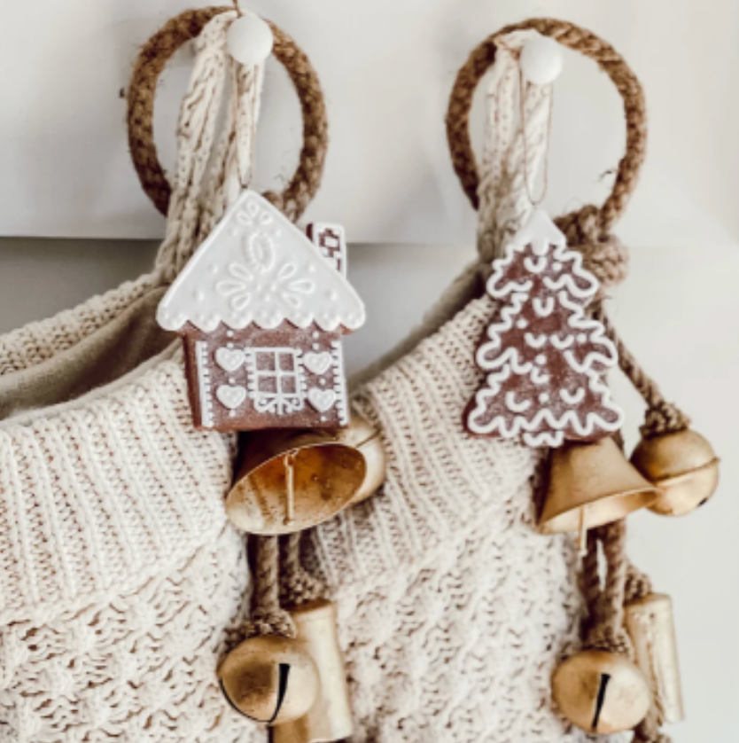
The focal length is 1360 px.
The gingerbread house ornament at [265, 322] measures 6.8 cm across.
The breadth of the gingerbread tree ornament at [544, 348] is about 4.8 cm.
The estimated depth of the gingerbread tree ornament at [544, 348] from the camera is 48.1 cm.
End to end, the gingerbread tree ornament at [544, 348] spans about 8.3 cm.
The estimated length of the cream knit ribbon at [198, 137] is 9.8 cm.
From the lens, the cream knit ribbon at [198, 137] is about 49.0 cm away.
